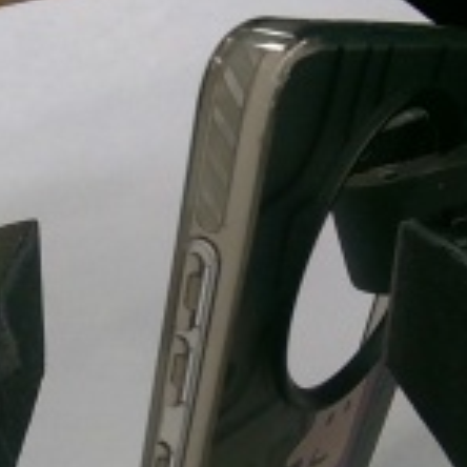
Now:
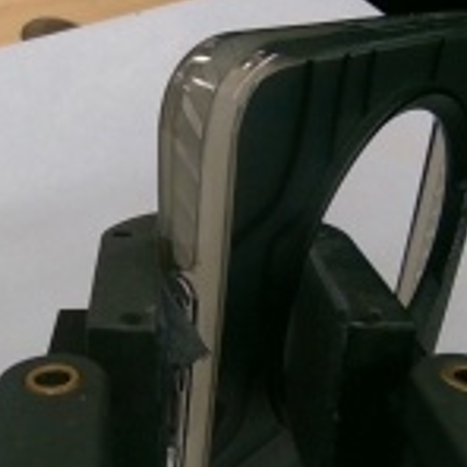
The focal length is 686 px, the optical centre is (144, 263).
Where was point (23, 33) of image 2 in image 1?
out of view
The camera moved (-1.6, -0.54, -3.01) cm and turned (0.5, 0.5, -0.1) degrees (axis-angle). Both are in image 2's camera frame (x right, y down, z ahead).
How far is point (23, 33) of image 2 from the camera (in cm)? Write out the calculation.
In image 1: out of view, so can't triangulate
Depth by eye ≈ 45.1 cm
